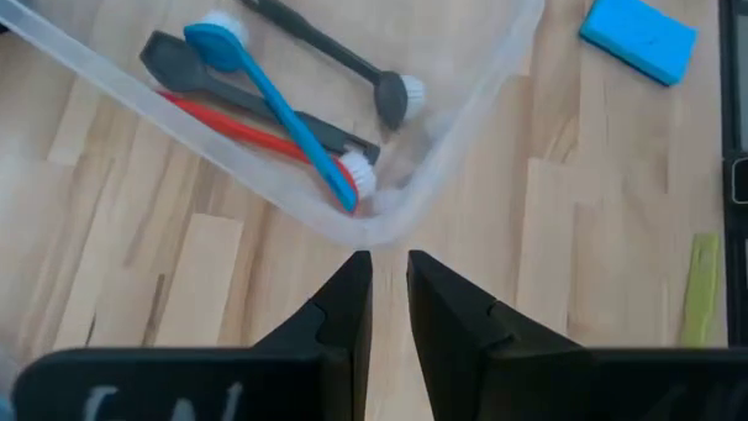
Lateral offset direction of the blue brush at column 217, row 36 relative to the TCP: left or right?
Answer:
Left.
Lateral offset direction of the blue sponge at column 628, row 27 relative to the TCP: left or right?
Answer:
Right.
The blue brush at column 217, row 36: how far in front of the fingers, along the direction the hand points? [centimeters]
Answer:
~23.6 cm.
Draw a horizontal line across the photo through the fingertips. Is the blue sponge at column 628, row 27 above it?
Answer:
Yes.
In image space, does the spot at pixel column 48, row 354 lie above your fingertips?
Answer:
No.
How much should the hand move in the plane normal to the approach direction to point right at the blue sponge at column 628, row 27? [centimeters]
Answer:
25.2 cm to the right, 8.4 cm up.
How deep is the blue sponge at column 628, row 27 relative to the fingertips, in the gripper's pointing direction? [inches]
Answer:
~12.6 in.
